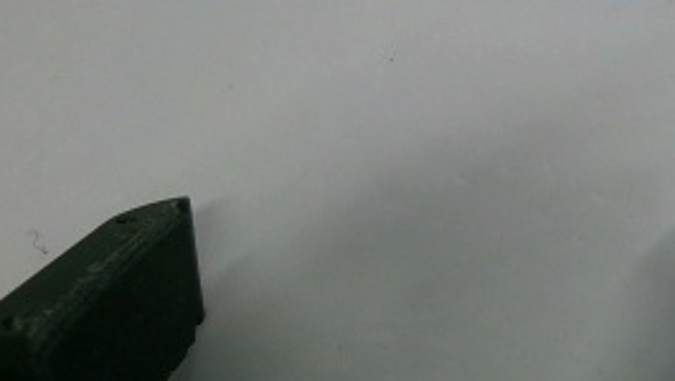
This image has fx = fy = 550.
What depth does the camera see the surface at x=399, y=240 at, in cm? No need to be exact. About 11 cm
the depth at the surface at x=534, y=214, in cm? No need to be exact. About 10 cm
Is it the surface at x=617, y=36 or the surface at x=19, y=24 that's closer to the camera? The surface at x=617, y=36
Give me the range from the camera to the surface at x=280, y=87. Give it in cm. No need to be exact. About 12 cm
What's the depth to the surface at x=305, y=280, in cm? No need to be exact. About 11 cm
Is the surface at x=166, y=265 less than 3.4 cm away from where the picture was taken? No
